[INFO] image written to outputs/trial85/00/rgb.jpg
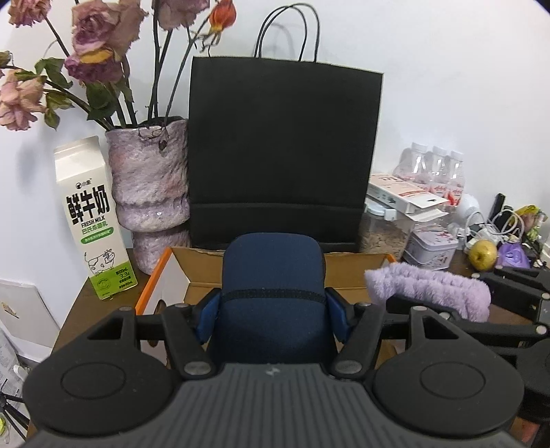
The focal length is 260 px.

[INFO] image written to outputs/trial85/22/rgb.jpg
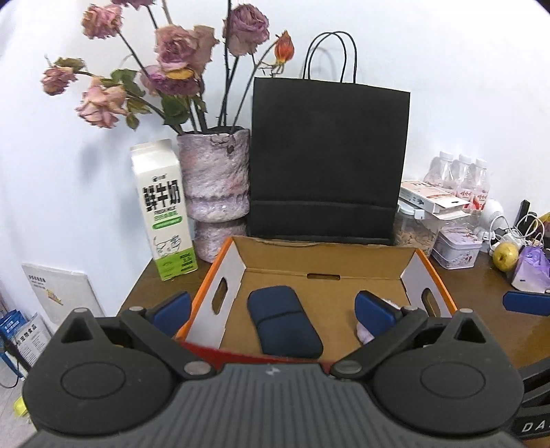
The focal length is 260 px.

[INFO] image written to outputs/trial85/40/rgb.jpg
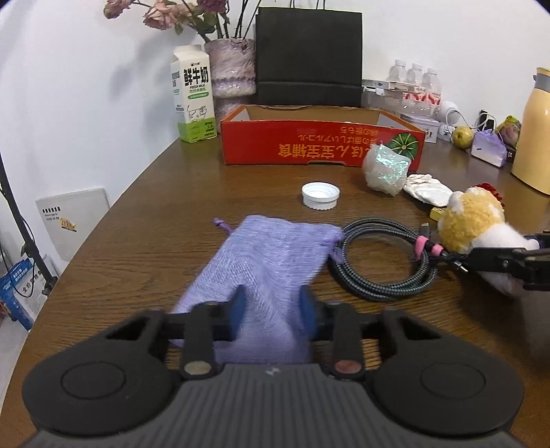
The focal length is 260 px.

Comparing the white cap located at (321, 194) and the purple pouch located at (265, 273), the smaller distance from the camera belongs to the purple pouch.
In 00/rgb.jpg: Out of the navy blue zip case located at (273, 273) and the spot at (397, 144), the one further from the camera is the spot at (397, 144).
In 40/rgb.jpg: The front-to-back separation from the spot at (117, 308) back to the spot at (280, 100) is 38.7 centimetres.
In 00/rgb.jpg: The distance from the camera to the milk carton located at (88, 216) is 27.0 centimetres.
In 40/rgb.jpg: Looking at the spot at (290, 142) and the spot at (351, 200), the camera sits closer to the spot at (351, 200).
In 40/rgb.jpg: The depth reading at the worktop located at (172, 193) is 31.6 centimetres.
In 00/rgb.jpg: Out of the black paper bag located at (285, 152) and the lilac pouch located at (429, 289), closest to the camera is the lilac pouch.
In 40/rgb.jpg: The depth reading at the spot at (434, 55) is 54.7 centimetres.
